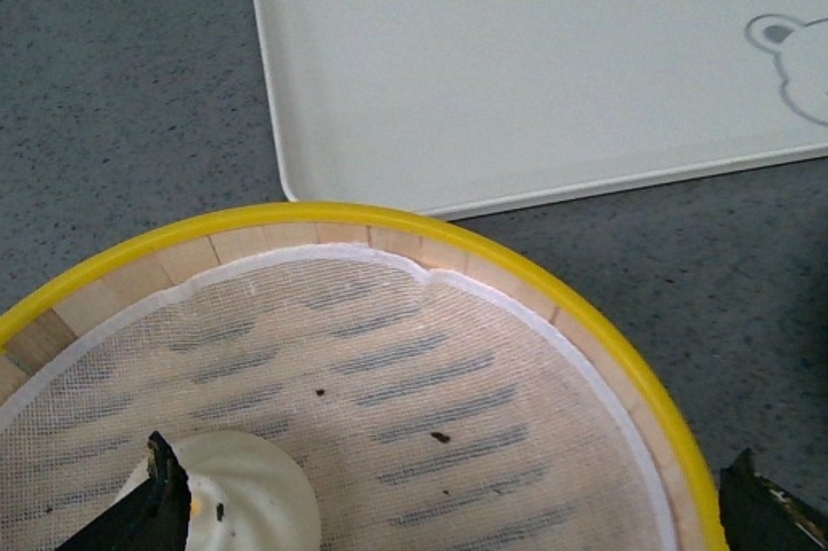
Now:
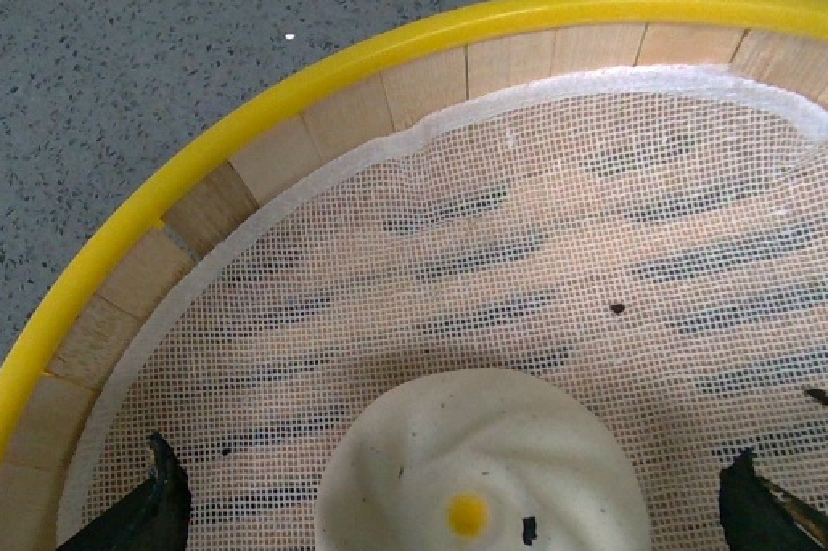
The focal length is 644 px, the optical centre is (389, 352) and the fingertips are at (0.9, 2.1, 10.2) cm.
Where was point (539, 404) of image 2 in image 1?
[245, 446]
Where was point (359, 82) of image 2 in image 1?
[140, 258]
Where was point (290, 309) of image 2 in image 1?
[101, 407]
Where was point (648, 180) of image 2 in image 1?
[341, 311]
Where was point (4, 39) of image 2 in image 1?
out of view
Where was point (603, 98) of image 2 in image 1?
[305, 262]
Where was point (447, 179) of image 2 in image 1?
[213, 315]
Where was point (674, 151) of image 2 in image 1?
[355, 292]
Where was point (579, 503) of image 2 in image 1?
[257, 498]
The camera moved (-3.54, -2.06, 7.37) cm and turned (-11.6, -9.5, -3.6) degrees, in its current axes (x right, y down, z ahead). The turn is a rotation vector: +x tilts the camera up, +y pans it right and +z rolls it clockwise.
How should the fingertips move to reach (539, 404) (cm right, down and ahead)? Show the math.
Same point in image 1: (245, 446)
Lens distortion: small
With the camera's turn undone = (245, 446) rotated by (11.6, 9.5, 3.6) degrees = (354, 308)
Parallax in x = 354 - 539 = -185 px
Pixels from centre = 354 - 389 = -35 px
Depth = (focal length * move right - pixels from centre * move ahead) / parallax = (644 * (-3.54) - (-35) * 7.37) / (-185) = (-2279.76 - (-257.95)) / (-185) = -2021.81 / (-185) = 10.9 cm
Right of the camera = (x - centre x) * depth / focal length = (539 - 389) * 10.9 / 644 = 2.5 cm
Down from the camera = (y - centre y) * depth / focal length = (404 - 352) * 10.9 / 644 = 0.9 cm
Offset = (right, down, depth) - fingertips = (2.5, 0.9, 10.9) - (0.9, 2.1, 10.2) = (1.6, -1.2, 0.7) cm
If I closed now, would that point be between the fingertips? maybe
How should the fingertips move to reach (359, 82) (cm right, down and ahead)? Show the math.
Same point in image 1: (140, 258)
Lens distortion: small
With the camera's turn undone = (140, 258) rotated by (11.6, 9.5, 3.6) degrees = (257, 114)
Parallax in x = 257 - 359 = -102 px
Pixels from centre = 257 - 389 = -132 px
Depth = (focal length * move right - pixels from centre * move ahead) / parallax = (644 * (-3.54) - (-132) * 7.37) / (-102) = (-2279.76 - (-972.84)) / (-102) = -1306.92 / (-102) = 12.8 cm
Right of the camera = (x - centre x) * depth / focal length = (359 - 389) * 12.8 / 644 = -0.6 cm
Down from the camera = (y - centre y) * depth / focal length = (82 - 352) * 12.8 / 644 = -5.4 cm
Offset = (right, down, depth) - fingertips = (-0.6, -5.4, 12.8) - (0.9, 2.1, 10.2) = (-1.5, -7.5, 2.6) cm
If I closed now, would that point be between the fingertips? no
